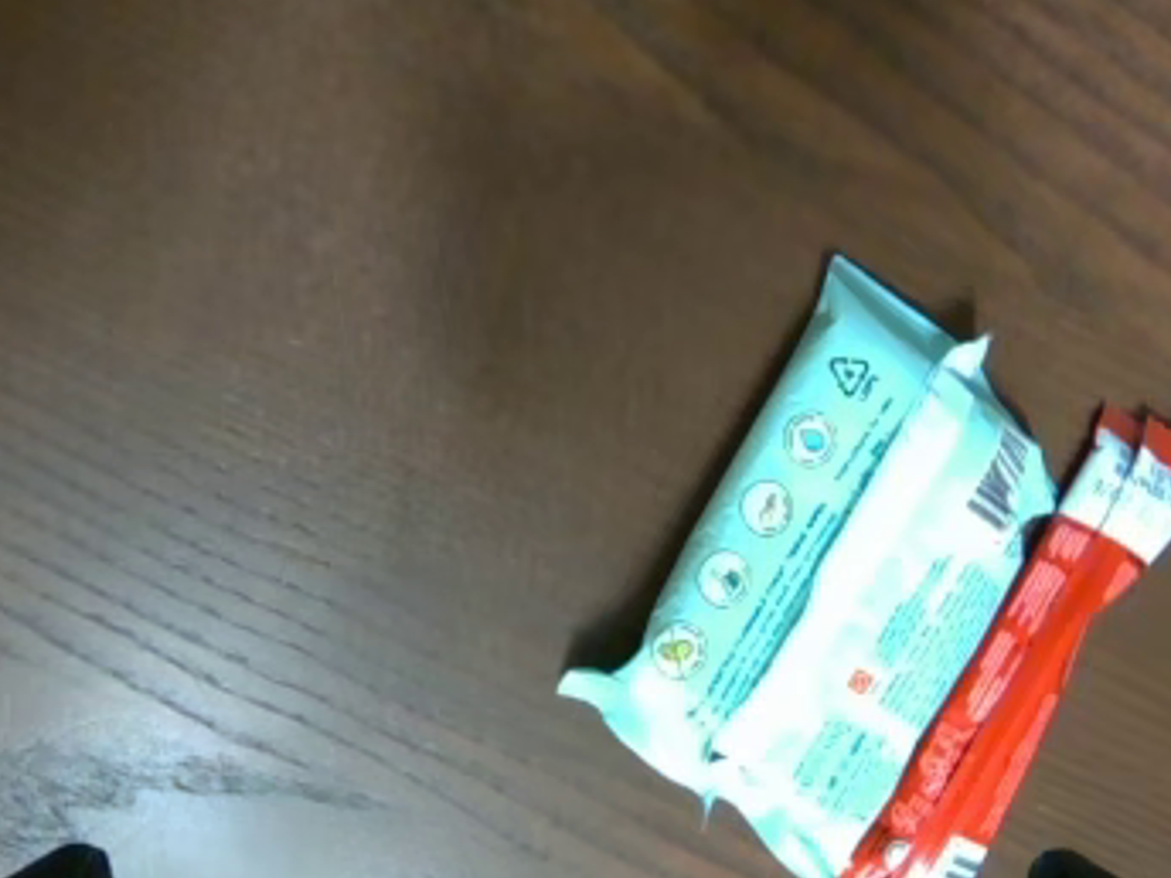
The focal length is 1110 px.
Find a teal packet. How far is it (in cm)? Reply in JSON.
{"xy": [856, 549], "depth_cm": 25.3}
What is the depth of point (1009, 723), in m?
0.272
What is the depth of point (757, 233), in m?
0.268
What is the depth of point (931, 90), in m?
0.269
